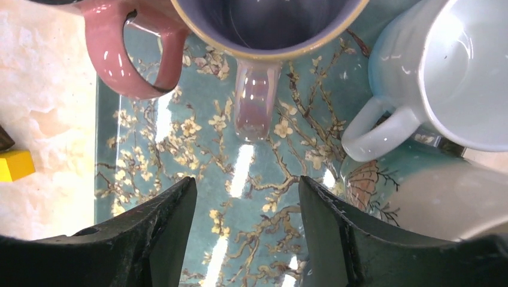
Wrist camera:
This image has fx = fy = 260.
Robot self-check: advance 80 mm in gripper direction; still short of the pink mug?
no
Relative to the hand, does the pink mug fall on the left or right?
left
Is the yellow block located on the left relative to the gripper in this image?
yes
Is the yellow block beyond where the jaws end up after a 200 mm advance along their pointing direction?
no
